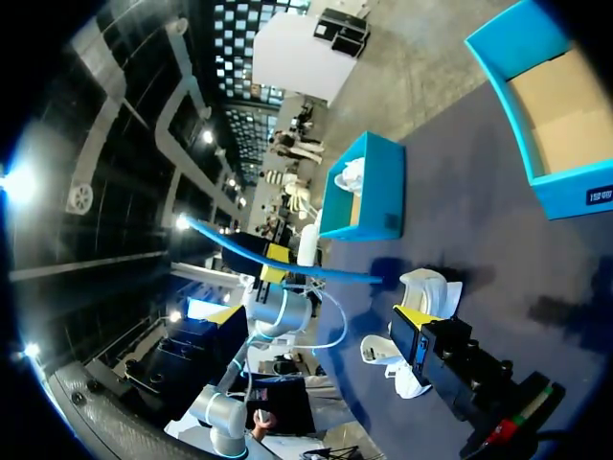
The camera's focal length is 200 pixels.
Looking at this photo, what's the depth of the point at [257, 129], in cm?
647.7 cm
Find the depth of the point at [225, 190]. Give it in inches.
269.2 in
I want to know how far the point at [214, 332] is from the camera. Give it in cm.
6.8 cm
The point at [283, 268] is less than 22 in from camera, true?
yes
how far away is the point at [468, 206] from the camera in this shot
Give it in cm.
32.3 cm
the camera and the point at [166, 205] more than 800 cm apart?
no
